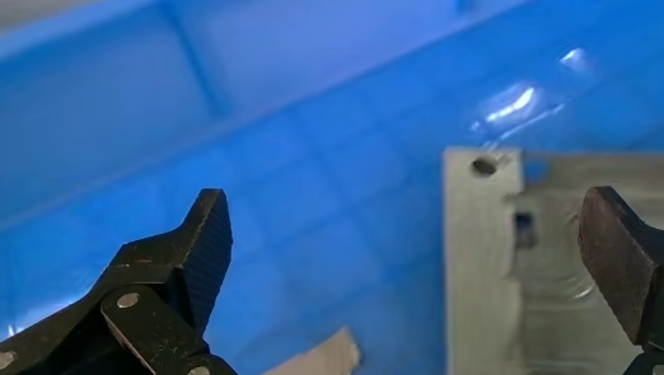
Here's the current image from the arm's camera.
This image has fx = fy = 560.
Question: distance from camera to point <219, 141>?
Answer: 0.297 meters, roughly.

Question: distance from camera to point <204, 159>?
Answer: 0.292 meters, roughly.

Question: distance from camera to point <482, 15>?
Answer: 0.316 meters, roughly.

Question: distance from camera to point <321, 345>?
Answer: 0.224 meters, roughly.

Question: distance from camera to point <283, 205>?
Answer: 0.267 meters, roughly.

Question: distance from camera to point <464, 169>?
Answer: 0.244 meters, roughly.

